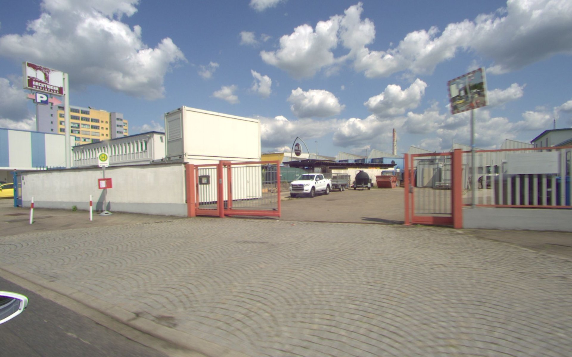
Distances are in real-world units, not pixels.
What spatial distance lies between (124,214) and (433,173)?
105 feet

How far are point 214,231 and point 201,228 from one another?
2.34ft

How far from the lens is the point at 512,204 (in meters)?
7.33

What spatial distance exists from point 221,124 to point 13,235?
480 inches

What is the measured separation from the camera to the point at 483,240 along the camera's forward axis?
21.8ft

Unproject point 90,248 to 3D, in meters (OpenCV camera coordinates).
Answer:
(-4.68, 1.49, 6.99)

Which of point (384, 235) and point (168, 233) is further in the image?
point (168, 233)

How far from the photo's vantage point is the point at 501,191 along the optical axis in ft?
24.0

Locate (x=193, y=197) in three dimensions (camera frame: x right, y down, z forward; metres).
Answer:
(-3.68, 0.50, 11.56)

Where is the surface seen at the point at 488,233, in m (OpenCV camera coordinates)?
(4.96, 1.18, 7.20)

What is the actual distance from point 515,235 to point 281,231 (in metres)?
5.70

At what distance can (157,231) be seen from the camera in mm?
9024

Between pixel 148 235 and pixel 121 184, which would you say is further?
pixel 121 184

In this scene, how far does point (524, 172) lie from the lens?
23.5 feet

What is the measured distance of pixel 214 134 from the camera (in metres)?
18.7

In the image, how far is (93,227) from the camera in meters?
9.90

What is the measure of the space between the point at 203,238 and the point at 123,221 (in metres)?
5.15

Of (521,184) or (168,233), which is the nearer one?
(521,184)

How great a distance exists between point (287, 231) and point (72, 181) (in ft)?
40.5

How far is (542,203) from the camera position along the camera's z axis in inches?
284

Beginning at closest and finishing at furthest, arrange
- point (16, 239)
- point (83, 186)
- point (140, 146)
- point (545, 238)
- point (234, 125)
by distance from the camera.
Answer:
point (545, 238), point (16, 239), point (83, 186), point (234, 125), point (140, 146)

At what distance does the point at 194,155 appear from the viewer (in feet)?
58.2

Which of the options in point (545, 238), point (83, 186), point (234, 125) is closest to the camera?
point (545, 238)
